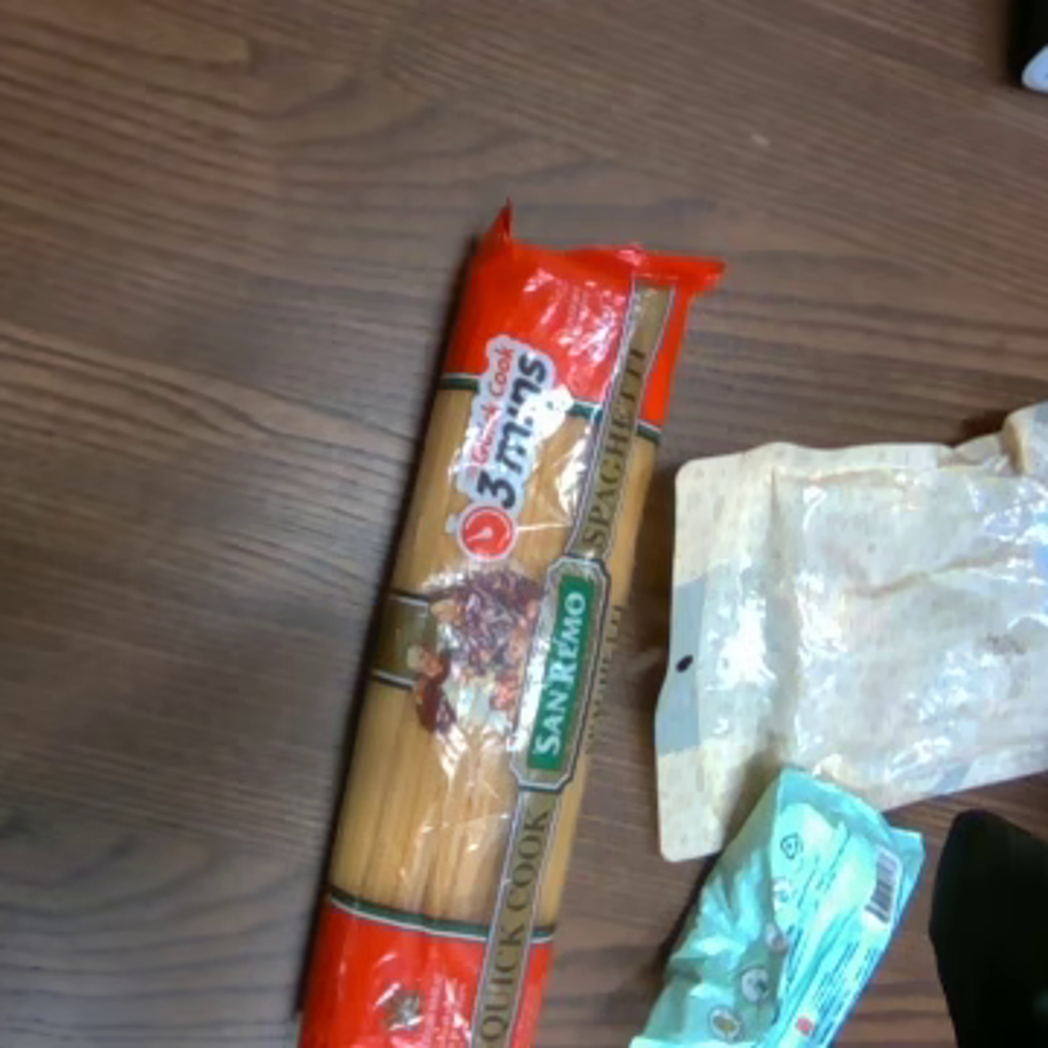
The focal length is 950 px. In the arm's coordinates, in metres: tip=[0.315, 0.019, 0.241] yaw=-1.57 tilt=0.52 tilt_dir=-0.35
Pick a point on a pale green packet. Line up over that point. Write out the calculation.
Pale green packet: at (804, 900)
Spot straight below the gripper: (289, 639)
Gap right in the picture ~ 0.186 m
Gap up in the picture ~ -0.094 m
Picture right, in the arm's axes = (cos(yaw), sin(yaw)) = (cos(-1.57), sin(-1.57)) = (0.001, -1.000)
Picture up, in the arm's axes = (-sin(yaw), cos(yaw)) = (1.000, 0.001)
Move = gap right * picture right + gap up * picture up = 0.186 * (0.001, -1.000) + (-0.094) * (1.000, 0.001) = (-0.094, -0.186) m
Target = tip + move = (0.315, 0.019) + (-0.094, -0.186) = (0.221, -0.167) m
Distance to move = sqrt((-0.094)**2 + (-0.186)**2) = 0.208 m
Lined up to begin with (within 0.02 m)? 0.208 >= 0.02, so no
